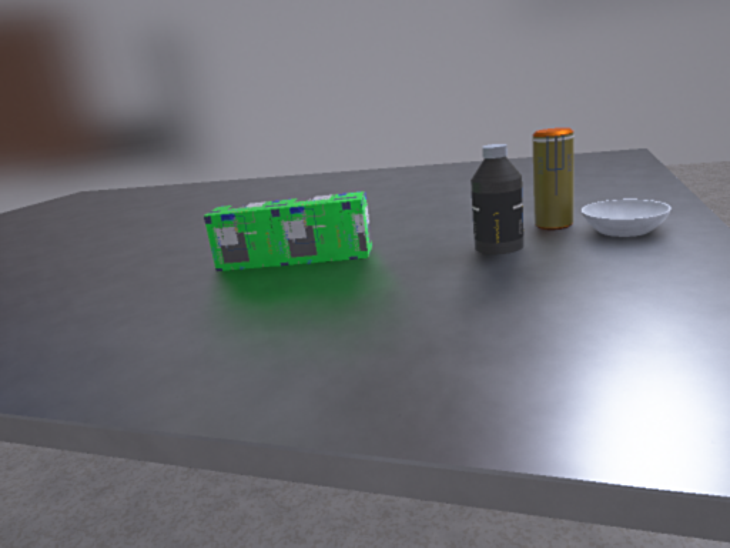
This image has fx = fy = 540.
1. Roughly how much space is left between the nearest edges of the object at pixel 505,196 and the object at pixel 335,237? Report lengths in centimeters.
14
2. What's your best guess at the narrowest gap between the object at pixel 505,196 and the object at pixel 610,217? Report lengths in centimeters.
8
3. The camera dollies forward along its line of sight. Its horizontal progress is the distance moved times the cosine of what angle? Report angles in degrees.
19
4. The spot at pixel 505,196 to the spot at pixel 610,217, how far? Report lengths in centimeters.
19
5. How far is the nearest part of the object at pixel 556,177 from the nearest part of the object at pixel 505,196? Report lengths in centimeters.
6
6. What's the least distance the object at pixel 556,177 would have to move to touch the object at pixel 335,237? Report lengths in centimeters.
24
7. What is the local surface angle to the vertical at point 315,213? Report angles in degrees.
0
